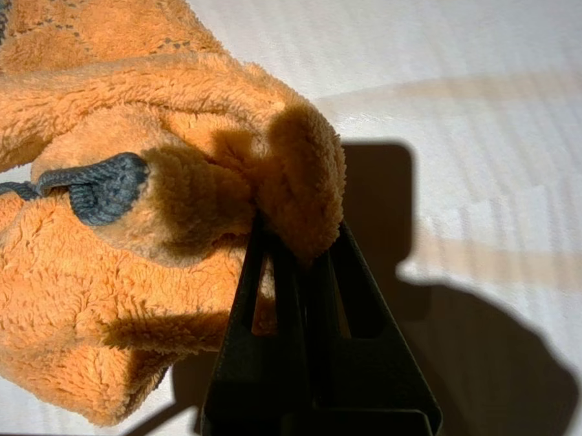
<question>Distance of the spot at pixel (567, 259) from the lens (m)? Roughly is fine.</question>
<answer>Approximately 0.17 m.</answer>
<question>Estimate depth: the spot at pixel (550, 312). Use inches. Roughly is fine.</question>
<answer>Its depth is about 7 in.</answer>
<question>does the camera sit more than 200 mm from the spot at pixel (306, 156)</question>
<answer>No.</answer>
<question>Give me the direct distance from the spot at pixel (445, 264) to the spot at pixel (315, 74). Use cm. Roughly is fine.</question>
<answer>I get 9 cm.</answer>
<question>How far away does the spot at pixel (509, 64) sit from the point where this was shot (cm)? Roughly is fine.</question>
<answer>17 cm or so.</answer>
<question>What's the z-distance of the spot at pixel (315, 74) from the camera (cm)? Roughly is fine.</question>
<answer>The camera is 17 cm from the spot at pixel (315, 74).</answer>
